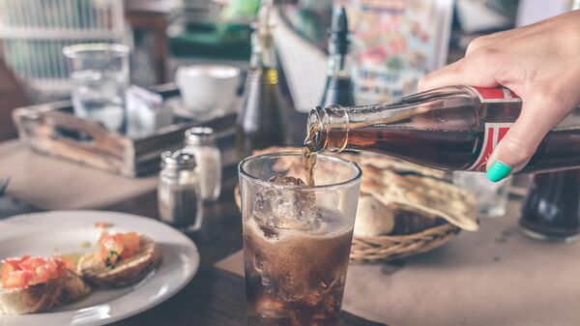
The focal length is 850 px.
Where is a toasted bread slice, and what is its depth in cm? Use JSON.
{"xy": [123, 268], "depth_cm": 78.9}
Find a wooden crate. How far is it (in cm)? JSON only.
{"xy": [103, 142], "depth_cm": 110.1}
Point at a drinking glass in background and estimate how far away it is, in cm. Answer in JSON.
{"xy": [100, 82], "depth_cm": 118.8}
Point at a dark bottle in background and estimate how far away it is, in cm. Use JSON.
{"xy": [338, 65], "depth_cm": 105.5}
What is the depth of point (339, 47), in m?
1.031
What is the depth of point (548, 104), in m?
0.715
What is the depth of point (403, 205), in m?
0.862
